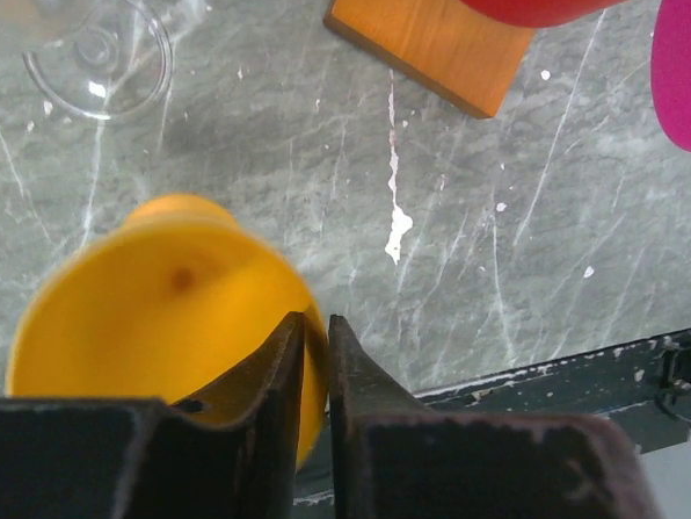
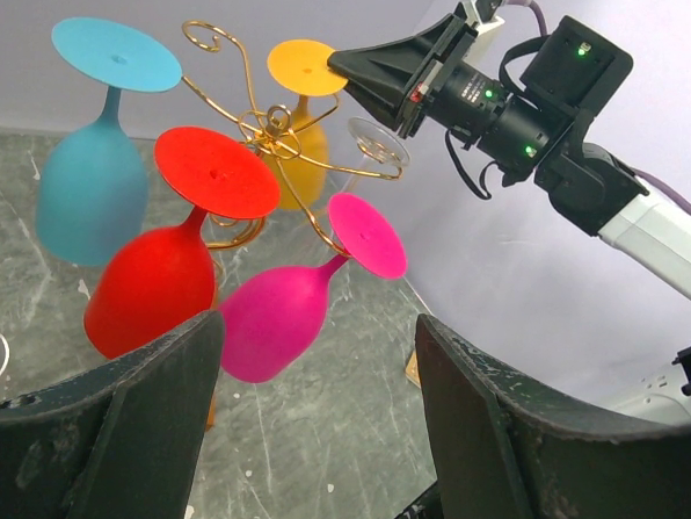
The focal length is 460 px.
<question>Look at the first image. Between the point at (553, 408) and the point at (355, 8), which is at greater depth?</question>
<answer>The point at (553, 408).</answer>
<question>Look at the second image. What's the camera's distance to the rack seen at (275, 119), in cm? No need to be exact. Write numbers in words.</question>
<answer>Thirty-six centimetres.</answer>
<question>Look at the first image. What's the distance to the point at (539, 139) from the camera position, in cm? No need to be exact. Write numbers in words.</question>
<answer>Thirty-three centimetres.</answer>
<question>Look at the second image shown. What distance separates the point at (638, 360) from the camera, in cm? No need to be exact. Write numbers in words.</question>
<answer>Seventy-four centimetres.</answer>
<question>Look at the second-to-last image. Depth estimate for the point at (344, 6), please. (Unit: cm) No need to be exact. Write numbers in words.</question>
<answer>Twenty-five centimetres.</answer>
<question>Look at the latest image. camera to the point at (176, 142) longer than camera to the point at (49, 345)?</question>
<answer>No.</answer>
